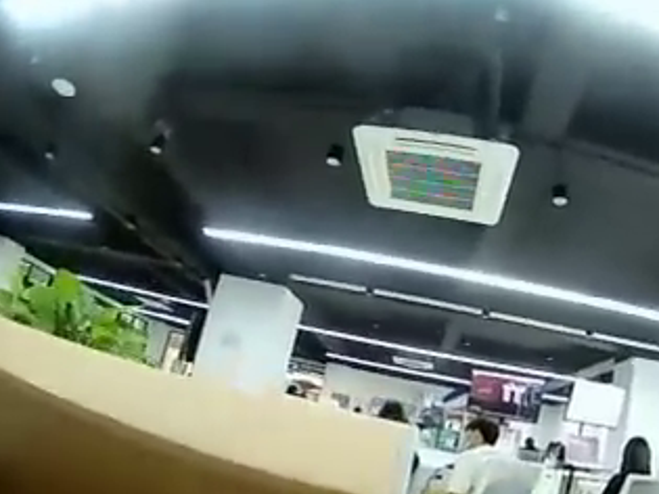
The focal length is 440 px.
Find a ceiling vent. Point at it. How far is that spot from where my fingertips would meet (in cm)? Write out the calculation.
Where the fingertips would meet: pixel (395, 485), depth ≈ 12.8 cm
Ceiling vent: pixel (448, 176), depth ≈ 261.0 cm
Forward = object depth - fingertip depth = 261.0 - 12.8 = 248.2 cm
Right of the fingertips ≈ 54.5 cm
Down from the fingertips ≈ -85.8 cm
Straight-line distance = √(forward² + right² + down²) = √(248.2² + 54.5² + (-85.8)²) = 268.2 cm
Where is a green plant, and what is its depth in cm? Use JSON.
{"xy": [59, 306], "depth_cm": 63.9}
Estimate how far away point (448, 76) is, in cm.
211.8
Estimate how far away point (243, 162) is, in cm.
319.8
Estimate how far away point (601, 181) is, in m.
2.581
